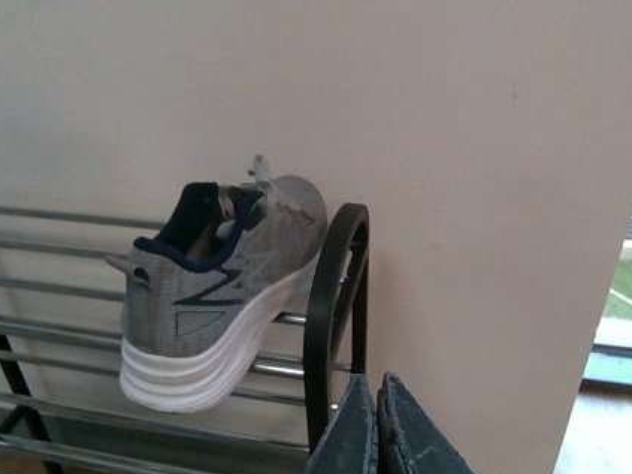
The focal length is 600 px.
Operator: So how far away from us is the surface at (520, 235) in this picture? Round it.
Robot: 57 cm
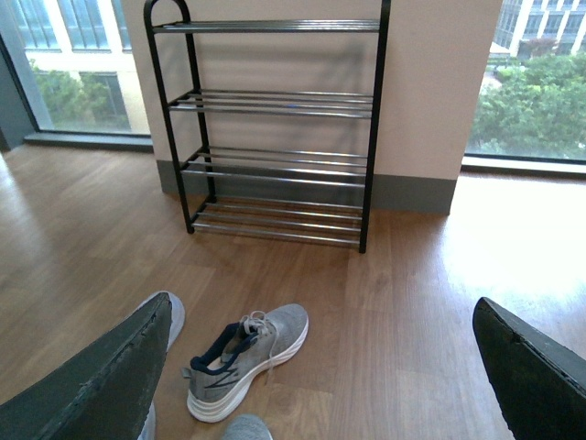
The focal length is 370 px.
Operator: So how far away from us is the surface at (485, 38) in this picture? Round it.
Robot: 82 cm
